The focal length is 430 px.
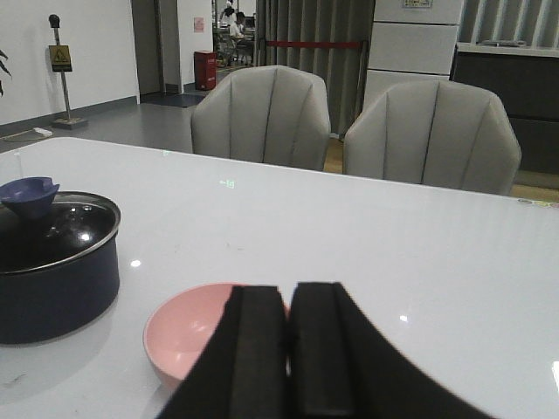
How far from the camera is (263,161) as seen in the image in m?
1.528

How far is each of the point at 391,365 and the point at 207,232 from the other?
61.6 cm

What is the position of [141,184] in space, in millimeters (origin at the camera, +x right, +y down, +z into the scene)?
(-268, -29, 856)

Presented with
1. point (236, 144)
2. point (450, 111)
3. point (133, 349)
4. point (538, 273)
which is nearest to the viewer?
point (133, 349)

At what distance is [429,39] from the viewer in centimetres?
290.0

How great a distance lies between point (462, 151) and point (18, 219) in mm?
1152

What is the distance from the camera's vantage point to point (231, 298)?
0.104 m

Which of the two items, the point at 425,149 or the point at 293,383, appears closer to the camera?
the point at 293,383

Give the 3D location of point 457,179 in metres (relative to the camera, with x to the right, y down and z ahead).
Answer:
(0.532, -0.059, 1.275)

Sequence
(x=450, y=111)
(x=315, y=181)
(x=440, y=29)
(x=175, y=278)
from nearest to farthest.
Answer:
(x=175, y=278), (x=315, y=181), (x=450, y=111), (x=440, y=29)

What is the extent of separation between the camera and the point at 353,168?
1295 mm

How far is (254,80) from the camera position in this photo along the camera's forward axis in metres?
1.483

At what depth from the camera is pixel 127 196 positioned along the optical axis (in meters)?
0.799

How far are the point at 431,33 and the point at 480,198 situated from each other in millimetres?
2392

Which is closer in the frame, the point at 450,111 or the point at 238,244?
the point at 238,244

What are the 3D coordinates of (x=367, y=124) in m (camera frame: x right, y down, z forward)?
(0.271, -0.225, 1.290)

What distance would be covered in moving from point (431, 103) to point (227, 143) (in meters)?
0.679

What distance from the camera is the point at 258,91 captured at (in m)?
1.485

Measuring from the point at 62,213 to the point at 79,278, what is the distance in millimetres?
103

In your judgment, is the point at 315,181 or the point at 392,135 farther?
the point at 392,135

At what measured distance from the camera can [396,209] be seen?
0.792m

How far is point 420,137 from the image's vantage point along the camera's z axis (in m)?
1.320

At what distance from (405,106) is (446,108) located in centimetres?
11.7
